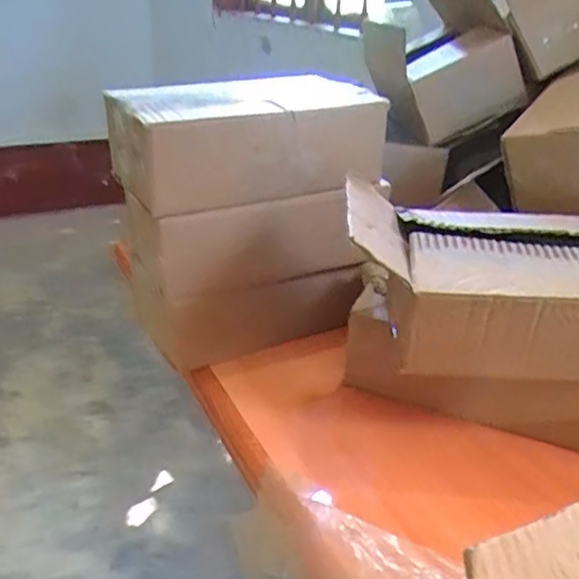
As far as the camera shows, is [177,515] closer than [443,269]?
No

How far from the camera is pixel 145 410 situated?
1.536m

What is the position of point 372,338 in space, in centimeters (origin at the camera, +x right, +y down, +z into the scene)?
(6.6, 3.9, 48.4)

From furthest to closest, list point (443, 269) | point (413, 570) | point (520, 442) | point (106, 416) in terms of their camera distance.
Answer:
point (106, 416)
point (520, 442)
point (443, 269)
point (413, 570)

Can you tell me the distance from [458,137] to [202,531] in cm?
95.4

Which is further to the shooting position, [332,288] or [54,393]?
[54,393]

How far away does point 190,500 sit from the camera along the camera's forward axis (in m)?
1.285

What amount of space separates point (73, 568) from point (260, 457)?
910mm

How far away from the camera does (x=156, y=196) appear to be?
1.528ft

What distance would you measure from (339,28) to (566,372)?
3.963 ft

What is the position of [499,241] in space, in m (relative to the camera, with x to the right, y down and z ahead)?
(0.145, -0.033, 0.419)

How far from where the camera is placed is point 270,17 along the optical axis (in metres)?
1.795

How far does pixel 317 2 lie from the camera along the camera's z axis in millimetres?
1614

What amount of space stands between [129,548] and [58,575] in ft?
0.440

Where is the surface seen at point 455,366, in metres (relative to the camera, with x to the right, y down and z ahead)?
(0.117, 0.055, 0.430)

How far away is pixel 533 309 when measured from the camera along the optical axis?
0.385 meters

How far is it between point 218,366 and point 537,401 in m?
0.260

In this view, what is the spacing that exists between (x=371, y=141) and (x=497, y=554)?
35.4cm

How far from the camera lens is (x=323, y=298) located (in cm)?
56.7

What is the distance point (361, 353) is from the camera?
492mm

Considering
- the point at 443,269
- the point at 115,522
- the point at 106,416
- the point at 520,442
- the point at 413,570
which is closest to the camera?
the point at 413,570

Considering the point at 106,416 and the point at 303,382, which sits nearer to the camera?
the point at 303,382

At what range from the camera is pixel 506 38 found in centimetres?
59.1
